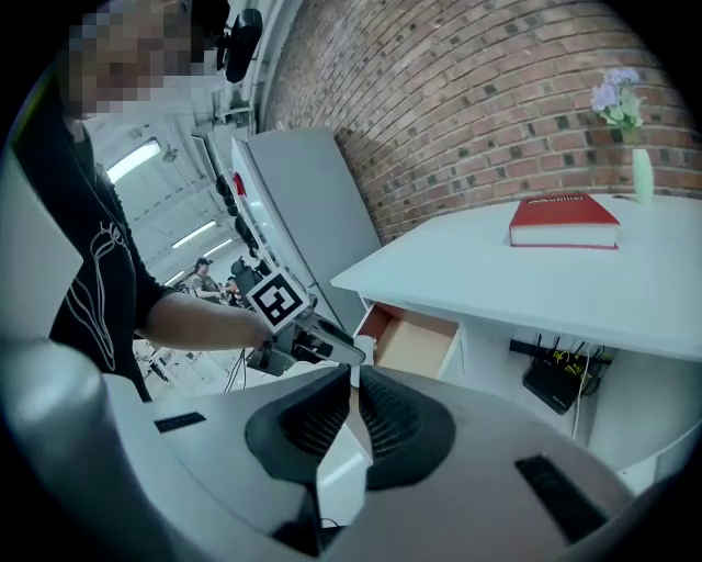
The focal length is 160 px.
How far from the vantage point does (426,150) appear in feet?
2.031

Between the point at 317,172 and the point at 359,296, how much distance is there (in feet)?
2.657

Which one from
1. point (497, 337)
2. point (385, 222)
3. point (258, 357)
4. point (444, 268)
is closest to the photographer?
point (258, 357)

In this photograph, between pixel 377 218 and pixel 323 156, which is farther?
pixel 377 218

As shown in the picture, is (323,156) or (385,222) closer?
(323,156)

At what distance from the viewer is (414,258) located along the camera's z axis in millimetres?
386

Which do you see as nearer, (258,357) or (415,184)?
(258,357)

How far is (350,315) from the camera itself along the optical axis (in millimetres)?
1054

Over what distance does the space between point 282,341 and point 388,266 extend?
0.309m

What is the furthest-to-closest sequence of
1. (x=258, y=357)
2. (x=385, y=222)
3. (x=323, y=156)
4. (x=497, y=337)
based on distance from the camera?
(x=385, y=222) → (x=323, y=156) → (x=497, y=337) → (x=258, y=357)

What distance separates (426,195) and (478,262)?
0.689m

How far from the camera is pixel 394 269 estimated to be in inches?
15.02

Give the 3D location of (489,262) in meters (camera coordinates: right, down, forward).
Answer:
(0.220, -0.031, 0.219)

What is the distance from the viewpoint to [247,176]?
699mm

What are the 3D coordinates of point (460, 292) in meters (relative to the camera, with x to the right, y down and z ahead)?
(0.142, 0.014, 0.195)

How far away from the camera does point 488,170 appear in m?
0.471

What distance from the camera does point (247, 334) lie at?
0.711 feet

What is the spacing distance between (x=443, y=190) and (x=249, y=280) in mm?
2098

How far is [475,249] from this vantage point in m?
0.281

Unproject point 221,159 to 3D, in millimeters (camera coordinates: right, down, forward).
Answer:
(-1081, -1012, 964)

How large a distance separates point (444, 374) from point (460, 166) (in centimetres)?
78.7

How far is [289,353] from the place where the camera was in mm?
200

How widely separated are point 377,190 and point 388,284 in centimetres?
89.7
